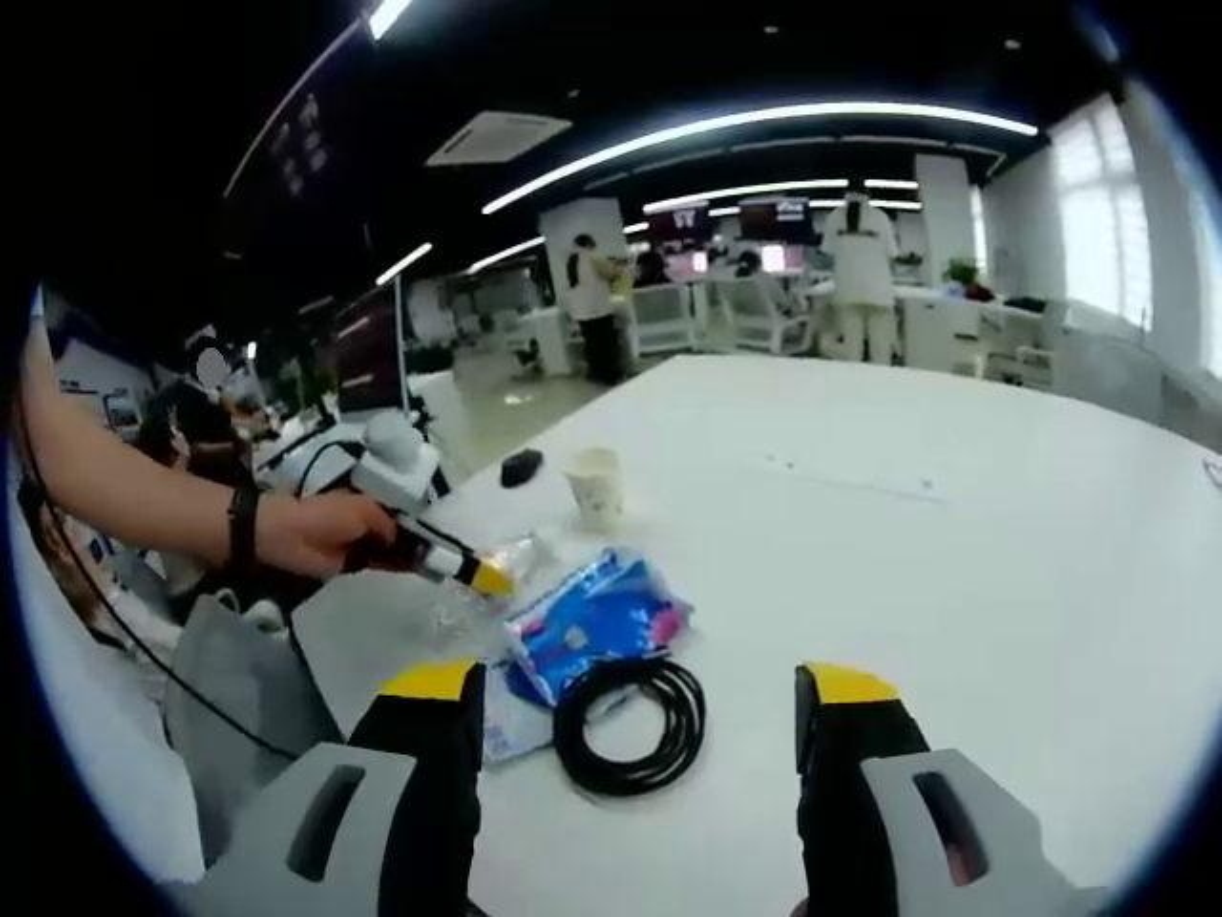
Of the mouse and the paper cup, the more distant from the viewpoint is the mouse.
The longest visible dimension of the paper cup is 11 cm.
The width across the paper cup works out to 6 cm.
